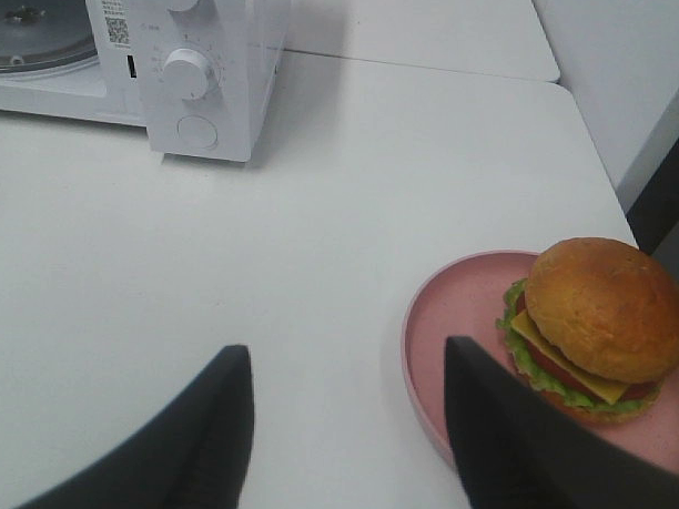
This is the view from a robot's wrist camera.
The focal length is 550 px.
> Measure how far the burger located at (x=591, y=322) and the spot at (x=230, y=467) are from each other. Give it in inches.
11.9 in
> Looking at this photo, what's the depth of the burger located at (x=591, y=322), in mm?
345 mm
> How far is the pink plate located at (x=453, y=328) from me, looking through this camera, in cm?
42.1 cm
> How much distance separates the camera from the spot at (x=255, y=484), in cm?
34.3 cm
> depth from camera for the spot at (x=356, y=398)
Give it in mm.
385 mm
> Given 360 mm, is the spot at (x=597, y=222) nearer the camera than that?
nope
